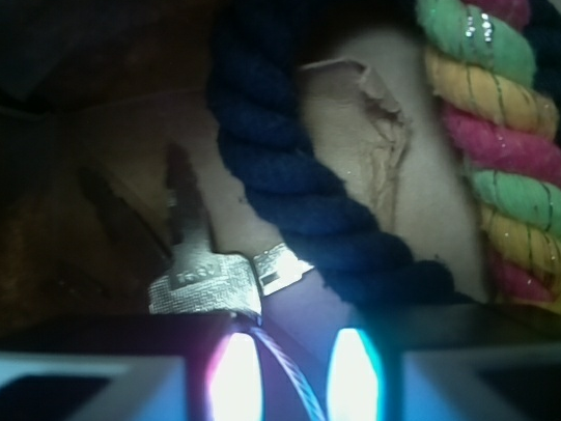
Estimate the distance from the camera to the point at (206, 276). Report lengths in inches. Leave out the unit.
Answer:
3.0
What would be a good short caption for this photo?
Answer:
Twisted ropes and a shiny silver piece
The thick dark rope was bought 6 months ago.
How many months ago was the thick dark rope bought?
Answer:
6 months ago
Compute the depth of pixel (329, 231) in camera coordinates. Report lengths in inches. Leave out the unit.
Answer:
2.5
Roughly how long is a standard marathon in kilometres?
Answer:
About 42 km
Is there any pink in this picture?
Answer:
Yes, there is.
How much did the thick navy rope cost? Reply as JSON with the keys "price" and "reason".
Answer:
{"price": null, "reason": "The photo can't show what the rope cost."}
